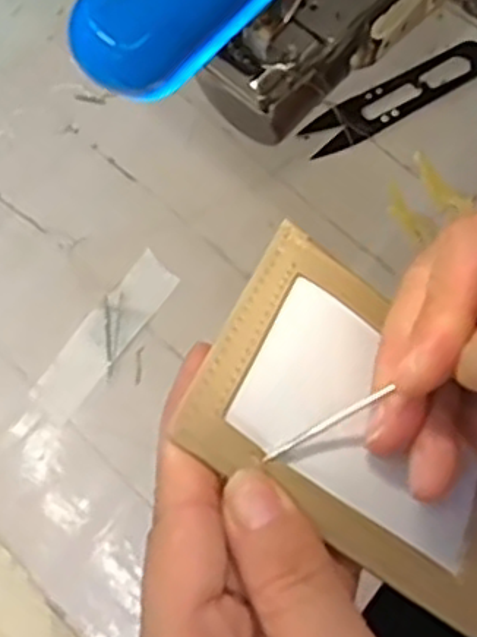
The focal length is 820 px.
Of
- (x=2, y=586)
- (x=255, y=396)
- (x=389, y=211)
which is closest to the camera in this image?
(x=255, y=396)

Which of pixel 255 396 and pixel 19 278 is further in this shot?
pixel 19 278

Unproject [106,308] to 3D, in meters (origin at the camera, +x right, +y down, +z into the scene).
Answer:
(-0.063, -0.007, 0.416)

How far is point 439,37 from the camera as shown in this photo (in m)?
0.454

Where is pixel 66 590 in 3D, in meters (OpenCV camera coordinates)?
(-0.071, 0.111, 0.390)

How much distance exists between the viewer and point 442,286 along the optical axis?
0.216m

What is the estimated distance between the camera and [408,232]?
0.424 meters

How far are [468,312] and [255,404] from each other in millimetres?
74

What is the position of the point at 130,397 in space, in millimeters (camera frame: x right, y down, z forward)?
(-49, 34, 410)

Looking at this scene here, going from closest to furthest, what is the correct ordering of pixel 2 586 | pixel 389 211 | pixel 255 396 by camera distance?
pixel 255 396, pixel 2 586, pixel 389 211

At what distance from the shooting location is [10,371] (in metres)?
0.415

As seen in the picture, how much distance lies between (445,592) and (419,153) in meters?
0.258

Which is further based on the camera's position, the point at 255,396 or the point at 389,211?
the point at 389,211

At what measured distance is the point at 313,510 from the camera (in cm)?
23.1

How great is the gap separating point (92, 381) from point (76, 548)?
7.1 centimetres

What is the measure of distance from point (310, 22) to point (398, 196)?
0.510 feet

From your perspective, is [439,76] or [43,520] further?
[439,76]

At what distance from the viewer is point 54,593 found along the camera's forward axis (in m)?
0.390

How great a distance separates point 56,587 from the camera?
1.281 feet

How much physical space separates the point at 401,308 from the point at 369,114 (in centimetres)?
23.7

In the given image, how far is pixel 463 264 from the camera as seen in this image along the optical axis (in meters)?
0.215

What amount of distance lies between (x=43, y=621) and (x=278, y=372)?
190 millimetres

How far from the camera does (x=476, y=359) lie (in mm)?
214
